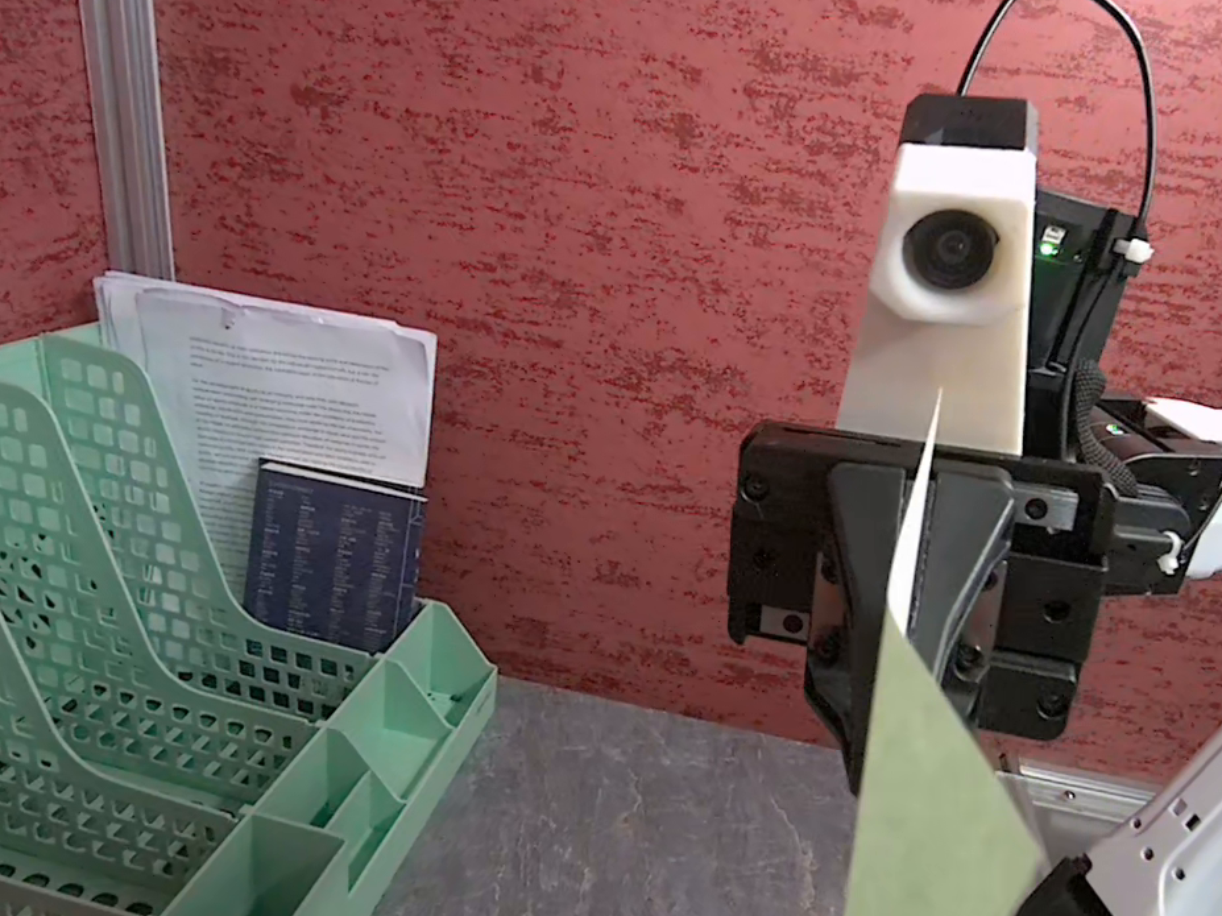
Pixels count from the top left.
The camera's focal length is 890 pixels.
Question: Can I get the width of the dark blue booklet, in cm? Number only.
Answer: 13.3

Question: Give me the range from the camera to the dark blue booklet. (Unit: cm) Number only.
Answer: 70.3

